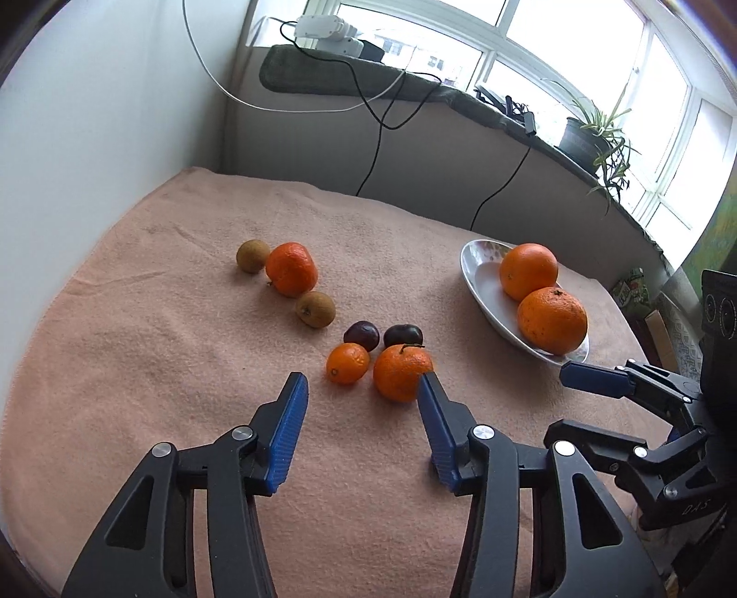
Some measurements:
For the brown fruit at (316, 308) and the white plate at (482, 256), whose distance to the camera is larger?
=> white plate
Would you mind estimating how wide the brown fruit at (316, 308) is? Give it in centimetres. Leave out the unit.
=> 3
